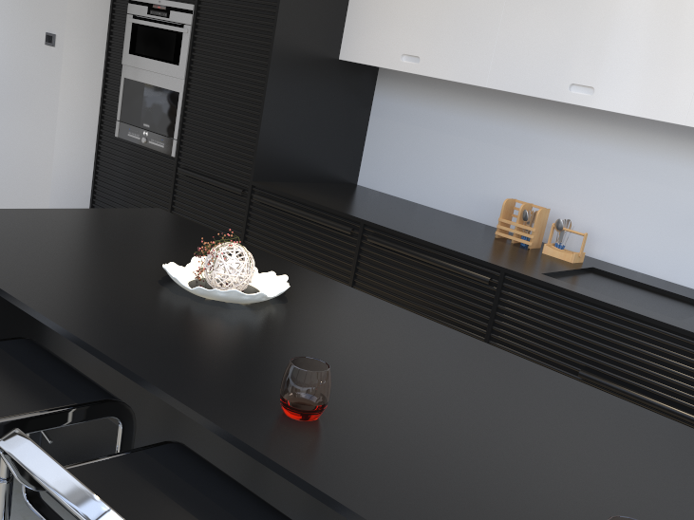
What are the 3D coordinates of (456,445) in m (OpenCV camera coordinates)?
(0.21, 0.36, 1.60)

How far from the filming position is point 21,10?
5.15 metres

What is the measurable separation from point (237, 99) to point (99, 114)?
1242 mm

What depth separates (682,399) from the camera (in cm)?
291

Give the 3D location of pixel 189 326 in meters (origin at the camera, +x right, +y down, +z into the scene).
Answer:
(-0.37, 0.16, 1.98)

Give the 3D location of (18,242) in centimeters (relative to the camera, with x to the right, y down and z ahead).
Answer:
(-94, -5, 241)

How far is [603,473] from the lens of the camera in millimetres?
1601

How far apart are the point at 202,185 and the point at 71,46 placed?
1194 mm

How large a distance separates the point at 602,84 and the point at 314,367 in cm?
240

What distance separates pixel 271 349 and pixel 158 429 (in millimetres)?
455

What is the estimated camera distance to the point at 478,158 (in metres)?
4.35

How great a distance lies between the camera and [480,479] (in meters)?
1.48

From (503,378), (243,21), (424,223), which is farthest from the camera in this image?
(243,21)

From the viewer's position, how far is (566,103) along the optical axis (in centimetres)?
401

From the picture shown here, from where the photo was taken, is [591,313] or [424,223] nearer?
[591,313]

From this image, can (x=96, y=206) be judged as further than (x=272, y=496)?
Yes

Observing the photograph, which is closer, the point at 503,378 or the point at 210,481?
the point at 210,481

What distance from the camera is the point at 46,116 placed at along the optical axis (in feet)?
16.5

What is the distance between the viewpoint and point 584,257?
3903 millimetres

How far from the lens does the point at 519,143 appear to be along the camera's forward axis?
4.18 m

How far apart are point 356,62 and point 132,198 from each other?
1582 millimetres

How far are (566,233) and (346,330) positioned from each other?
1.93 meters

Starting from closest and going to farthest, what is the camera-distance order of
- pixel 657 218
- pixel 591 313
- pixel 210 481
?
pixel 210 481 → pixel 591 313 → pixel 657 218
